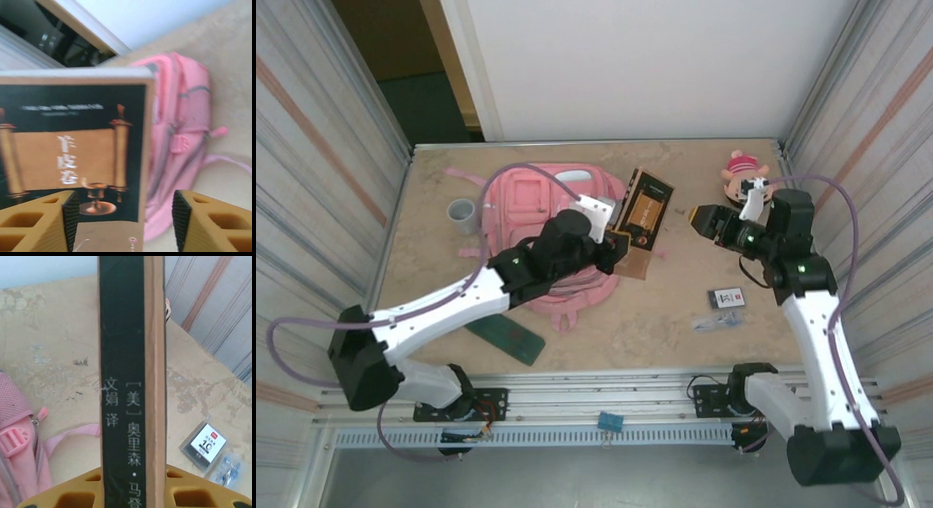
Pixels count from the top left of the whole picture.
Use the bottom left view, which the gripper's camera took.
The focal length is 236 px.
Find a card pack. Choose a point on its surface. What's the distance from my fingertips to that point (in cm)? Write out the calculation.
Where the fingertips would meet: at (132, 475), depth ~ 9.4 cm
Card pack: at (205, 445), depth ~ 41.9 cm
Ahead = object depth - fingertip depth = 41.9 - 9.4 = 32.5 cm
Right of the fingertips ~ 13.4 cm
Down from the fingertips ~ 6.6 cm
Total distance = sqrt(ahead**2 + right**2 + down**2) = sqrt(32.5**2 + 13.4**2 + 6.6**2) = 35.8 cm
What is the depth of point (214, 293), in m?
0.61
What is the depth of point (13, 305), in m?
0.51
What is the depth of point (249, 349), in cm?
60.3
